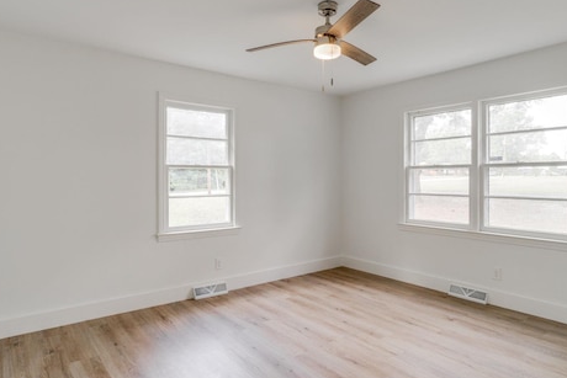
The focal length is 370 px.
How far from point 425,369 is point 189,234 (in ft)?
8.93

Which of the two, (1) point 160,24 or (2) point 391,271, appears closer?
(1) point 160,24

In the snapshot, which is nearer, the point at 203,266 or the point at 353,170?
the point at 203,266

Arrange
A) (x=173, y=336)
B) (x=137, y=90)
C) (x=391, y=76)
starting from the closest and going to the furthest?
1. (x=173, y=336)
2. (x=137, y=90)
3. (x=391, y=76)

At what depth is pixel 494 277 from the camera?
4.07m

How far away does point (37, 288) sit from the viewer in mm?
3327

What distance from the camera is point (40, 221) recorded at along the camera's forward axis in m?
3.33

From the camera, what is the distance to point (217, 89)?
444 centimetres

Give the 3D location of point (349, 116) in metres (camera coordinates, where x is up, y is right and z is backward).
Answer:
(1.11, 1.00, -5.65)

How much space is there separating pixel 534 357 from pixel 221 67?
3.98m

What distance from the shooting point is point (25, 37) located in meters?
3.23

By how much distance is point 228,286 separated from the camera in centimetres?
454

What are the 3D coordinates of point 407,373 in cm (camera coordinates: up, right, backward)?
(-131, 88, -265)

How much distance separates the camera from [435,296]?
4359 mm

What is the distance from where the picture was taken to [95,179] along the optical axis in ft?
11.8

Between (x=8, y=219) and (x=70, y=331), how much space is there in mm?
1132

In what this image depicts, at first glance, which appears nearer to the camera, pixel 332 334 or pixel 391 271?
pixel 332 334

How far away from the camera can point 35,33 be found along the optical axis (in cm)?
321

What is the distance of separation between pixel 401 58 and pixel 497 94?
3.67 ft

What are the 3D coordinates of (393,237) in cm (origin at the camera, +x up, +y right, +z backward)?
(-65, 150, -507)

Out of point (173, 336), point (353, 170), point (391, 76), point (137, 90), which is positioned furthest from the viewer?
point (353, 170)

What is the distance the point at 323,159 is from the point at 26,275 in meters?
3.90

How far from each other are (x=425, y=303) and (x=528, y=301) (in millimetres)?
971
